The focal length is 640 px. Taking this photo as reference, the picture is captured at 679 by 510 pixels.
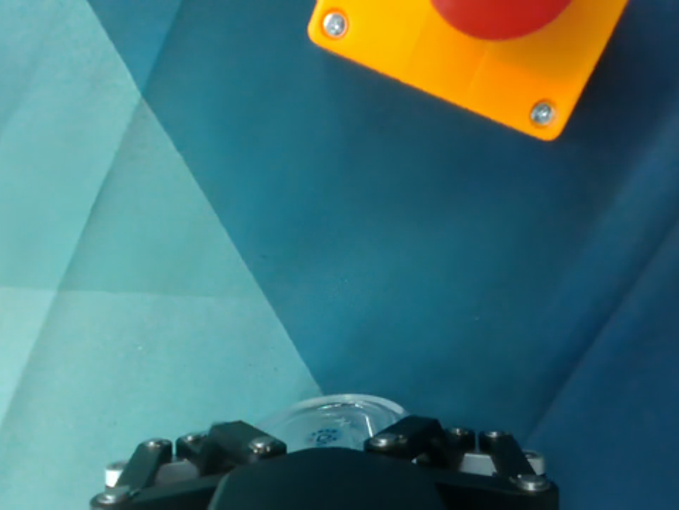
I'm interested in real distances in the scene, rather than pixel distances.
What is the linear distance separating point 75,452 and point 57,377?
3.7 centimetres

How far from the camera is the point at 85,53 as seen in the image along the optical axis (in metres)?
0.241

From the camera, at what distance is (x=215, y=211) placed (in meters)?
0.257

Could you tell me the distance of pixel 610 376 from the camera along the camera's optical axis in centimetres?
27.4

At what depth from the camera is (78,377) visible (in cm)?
27.9

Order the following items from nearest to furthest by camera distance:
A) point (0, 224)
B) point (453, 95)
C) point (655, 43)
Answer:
point (453, 95) < point (655, 43) < point (0, 224)

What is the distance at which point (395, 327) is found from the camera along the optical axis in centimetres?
27.0

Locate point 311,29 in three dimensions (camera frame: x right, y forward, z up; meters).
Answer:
(-0.008, 0.179, 0.063)

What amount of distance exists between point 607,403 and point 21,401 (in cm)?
25.5

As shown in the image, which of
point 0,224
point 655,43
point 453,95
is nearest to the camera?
point 453,95

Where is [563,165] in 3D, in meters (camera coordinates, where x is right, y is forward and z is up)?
(0.087, 0.249, 0.035)

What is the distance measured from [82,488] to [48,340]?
73 millimetres

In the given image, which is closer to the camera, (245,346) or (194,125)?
(194,125)

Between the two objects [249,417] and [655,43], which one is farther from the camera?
[249,417]

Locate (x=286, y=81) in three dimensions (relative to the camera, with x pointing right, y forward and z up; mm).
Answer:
(-20, 242, 66)

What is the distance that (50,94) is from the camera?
0.805 feet

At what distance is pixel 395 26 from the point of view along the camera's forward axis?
17.6 cm

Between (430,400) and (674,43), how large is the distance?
0.555 feet

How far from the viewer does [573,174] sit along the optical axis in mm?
250

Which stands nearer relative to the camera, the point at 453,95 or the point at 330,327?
the point at 453,95

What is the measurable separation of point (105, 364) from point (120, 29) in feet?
0.454

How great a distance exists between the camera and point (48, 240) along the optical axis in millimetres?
262

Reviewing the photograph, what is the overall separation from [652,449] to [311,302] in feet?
0.537
